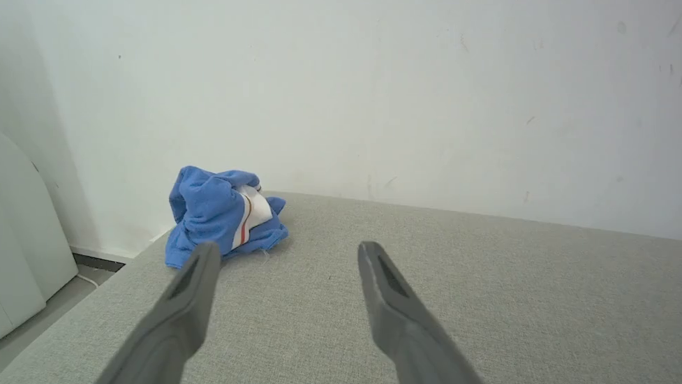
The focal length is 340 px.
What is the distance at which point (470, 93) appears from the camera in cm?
58.0

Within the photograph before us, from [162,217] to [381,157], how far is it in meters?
0.572

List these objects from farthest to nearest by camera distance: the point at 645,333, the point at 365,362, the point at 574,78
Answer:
the point at 574,78 → the point at 645,333 → the point at 365,362

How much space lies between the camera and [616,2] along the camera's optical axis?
1.630 feet

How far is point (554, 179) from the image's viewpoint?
608mm

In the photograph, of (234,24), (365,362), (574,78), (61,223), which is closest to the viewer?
(365,362)

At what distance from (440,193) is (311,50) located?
0.345 meters

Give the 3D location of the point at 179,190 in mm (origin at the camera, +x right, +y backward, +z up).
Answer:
(-181, -368, 2)

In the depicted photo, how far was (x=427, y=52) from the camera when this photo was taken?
0.569 meters

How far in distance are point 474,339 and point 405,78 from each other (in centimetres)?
43.5

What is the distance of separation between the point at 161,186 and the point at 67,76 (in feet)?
1.078

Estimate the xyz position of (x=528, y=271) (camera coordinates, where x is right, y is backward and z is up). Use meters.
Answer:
(0.189, -0.369, -0.081)

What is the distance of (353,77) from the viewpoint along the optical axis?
60.6 centimetres

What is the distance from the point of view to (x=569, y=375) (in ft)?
0.834

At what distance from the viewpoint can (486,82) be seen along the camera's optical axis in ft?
1.867

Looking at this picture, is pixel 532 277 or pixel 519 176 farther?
pixel 519 176

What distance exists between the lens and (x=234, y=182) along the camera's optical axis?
14.73 inches

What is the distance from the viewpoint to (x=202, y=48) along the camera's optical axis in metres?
0.636

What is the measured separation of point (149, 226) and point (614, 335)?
921mm

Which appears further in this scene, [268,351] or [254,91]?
[254,91]

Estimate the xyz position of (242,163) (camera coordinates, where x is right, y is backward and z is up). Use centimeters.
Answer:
(-21.1, -71.9, 5.9)

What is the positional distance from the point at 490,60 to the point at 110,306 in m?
0.606

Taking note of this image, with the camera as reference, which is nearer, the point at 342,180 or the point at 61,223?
the point at 342,180
